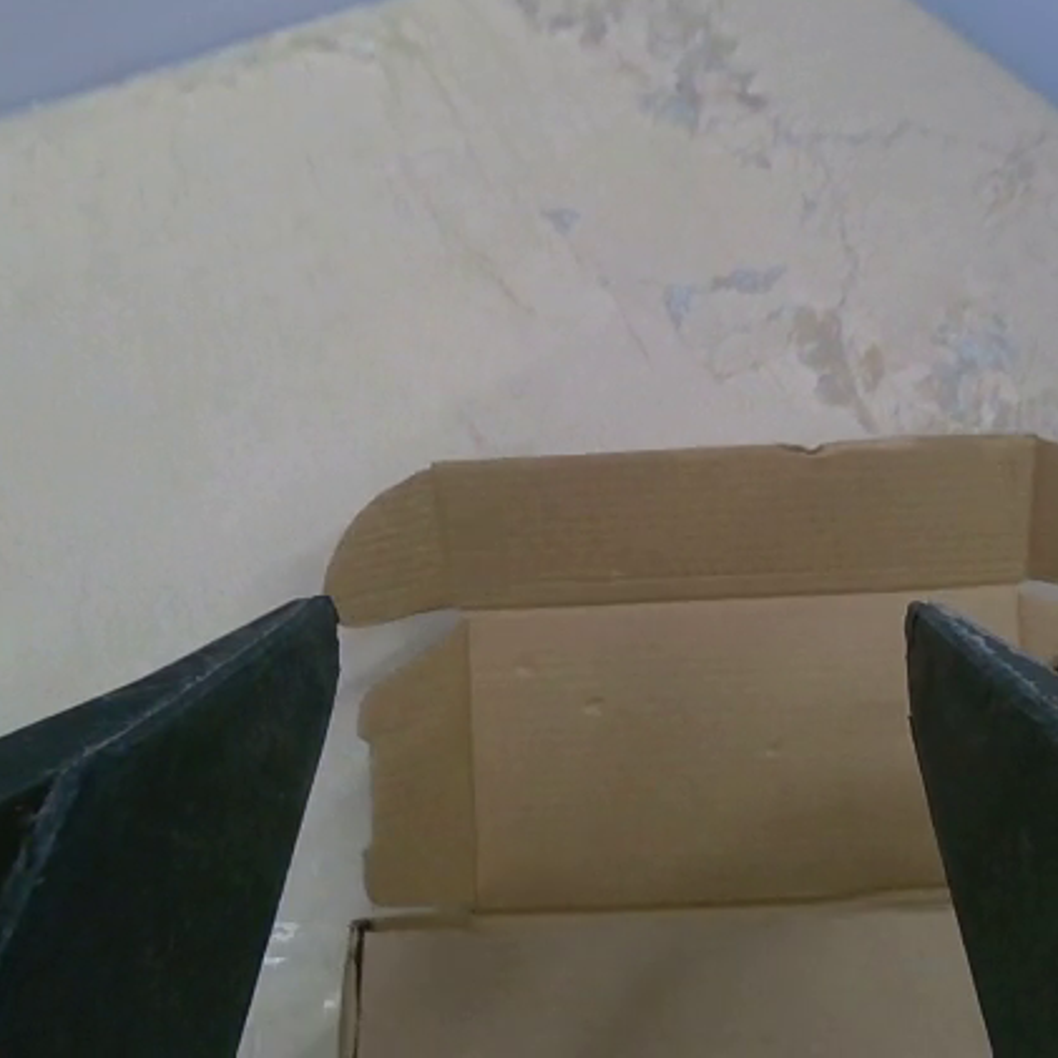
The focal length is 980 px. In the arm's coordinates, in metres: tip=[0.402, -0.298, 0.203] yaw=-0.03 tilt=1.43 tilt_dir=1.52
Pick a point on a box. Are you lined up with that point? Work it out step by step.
Box: at (652, 838)
Where the gripper would land, going straight down: (524, 857)
Offset right in the picture ≈ 0.038 m
Offset up in the picture ≈ 0.007 m
Picture right, in the arm's axes = (cos(yaw), sin(yaw)) = (cos(-0.03), sin(-0.03)) = (1.000, -0.030)
Picture up, in the arm's axes = (-sin(yaw), cos(yaw)) = (0.030, 1.000)
Move = offset right * picture right + offset up * picture up = 0.038 * (1.000, -0.030) + 0.007 * (0.030, 1.000) = (0.038, 0.006) m
Goal = tip + move = (0.402, -0.298) + (0.038, 0.006) = (0.440, -0.292) m
Distance to move = sqrt(0.038^2 + 0.006^2) = 0.038 m
Lined up (within 0.02 m)? 0.038 >= 0.02, so no
